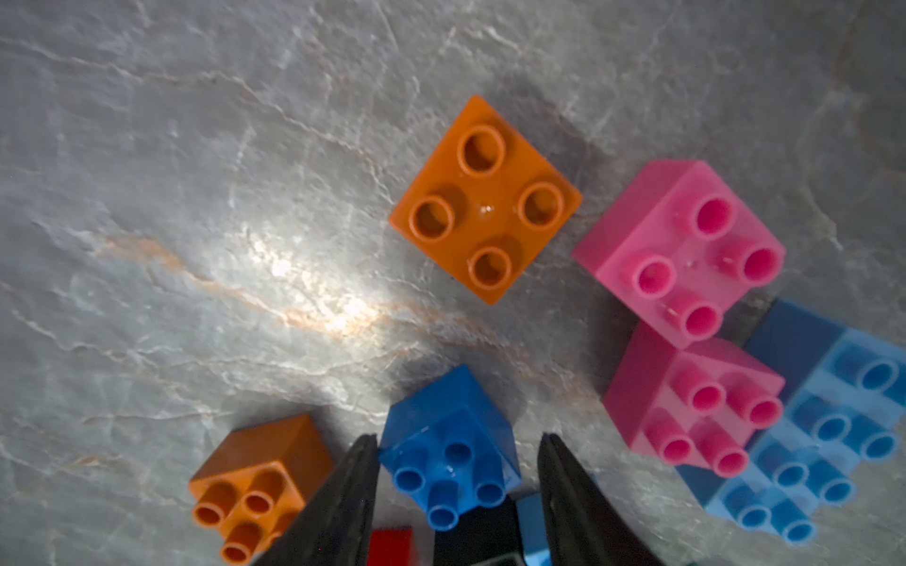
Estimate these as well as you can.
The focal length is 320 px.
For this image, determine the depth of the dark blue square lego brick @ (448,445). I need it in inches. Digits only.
3.4
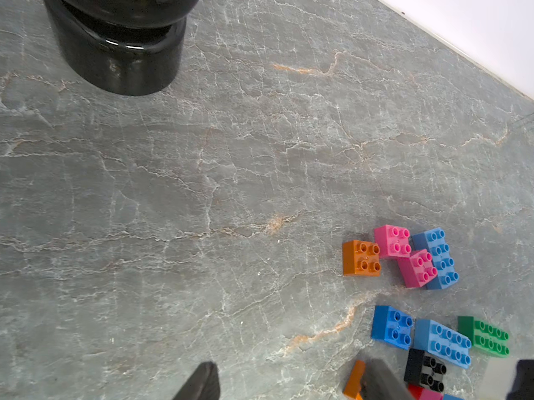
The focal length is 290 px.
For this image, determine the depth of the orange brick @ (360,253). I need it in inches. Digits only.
11.3
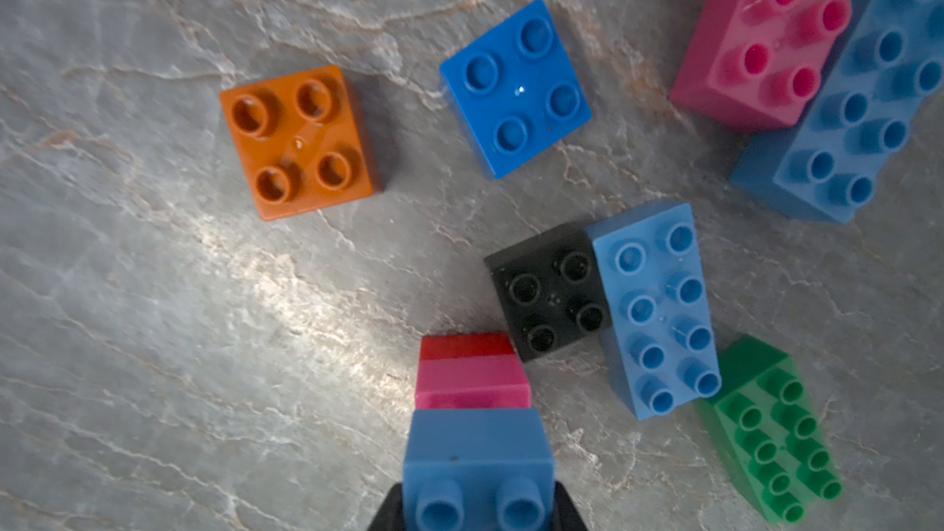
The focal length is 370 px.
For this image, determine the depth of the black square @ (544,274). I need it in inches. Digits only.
4.5
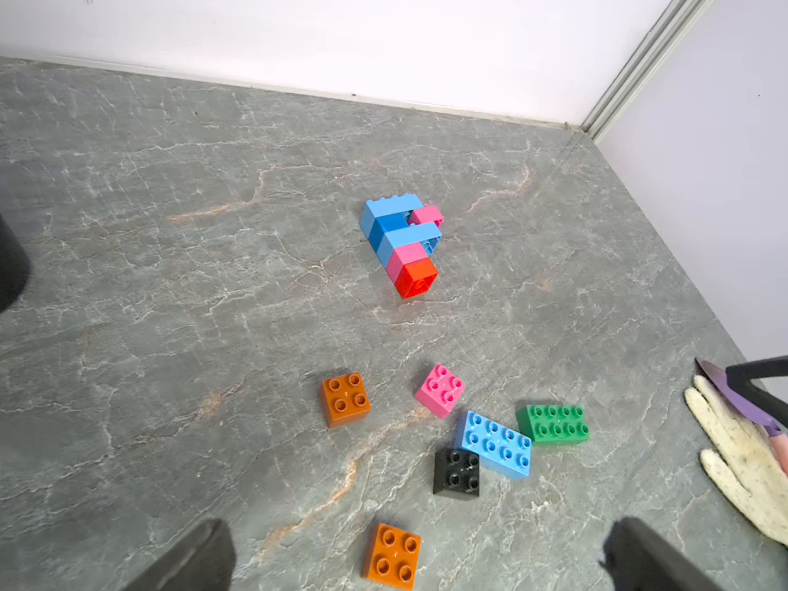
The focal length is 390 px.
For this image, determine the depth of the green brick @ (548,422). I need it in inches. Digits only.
14.3
